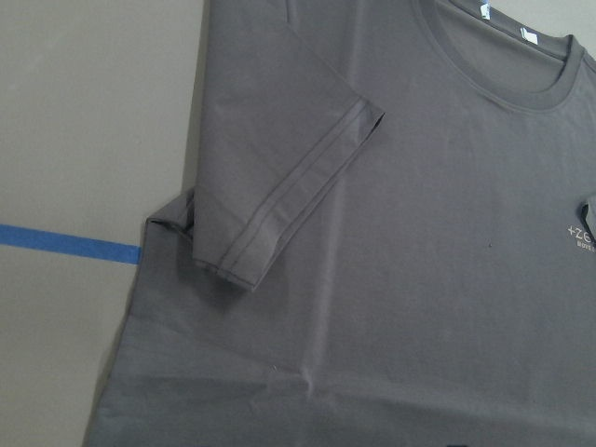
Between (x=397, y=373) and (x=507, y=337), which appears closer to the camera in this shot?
(x=397, y=373)

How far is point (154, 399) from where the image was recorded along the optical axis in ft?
0.722

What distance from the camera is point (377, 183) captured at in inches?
12.03

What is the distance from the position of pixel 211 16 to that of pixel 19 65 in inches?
4.79

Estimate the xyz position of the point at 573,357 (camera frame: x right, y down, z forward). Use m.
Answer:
(0.210, 0.101, 0.330)

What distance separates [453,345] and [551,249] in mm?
131

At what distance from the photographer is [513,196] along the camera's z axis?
0.351 meters

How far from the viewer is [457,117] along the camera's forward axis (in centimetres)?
35.0

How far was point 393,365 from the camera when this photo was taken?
0.901ft

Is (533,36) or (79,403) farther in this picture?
(533,36)

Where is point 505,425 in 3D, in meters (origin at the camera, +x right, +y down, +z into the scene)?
(0.141, 0.136, 0.294)

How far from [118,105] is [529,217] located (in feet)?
1.035

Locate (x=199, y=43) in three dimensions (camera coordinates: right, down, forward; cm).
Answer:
(-6.4, -11.9, 28.3)

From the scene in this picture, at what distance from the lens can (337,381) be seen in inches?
10.15

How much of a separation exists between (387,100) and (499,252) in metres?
0.144

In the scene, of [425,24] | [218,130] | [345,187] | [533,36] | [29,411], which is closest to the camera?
[29,411]

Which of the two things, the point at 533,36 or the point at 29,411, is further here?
the point at 533,36

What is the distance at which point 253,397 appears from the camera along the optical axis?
0.238 meters

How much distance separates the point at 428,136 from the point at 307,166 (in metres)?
0.109

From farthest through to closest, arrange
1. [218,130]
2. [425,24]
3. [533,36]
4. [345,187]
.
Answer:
1. [533,36]
2. [425,24]
3. [345,187]
4. [218,130]

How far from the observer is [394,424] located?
0.265 metres

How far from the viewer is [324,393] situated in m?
0.253

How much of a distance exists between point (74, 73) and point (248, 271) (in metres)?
0.152
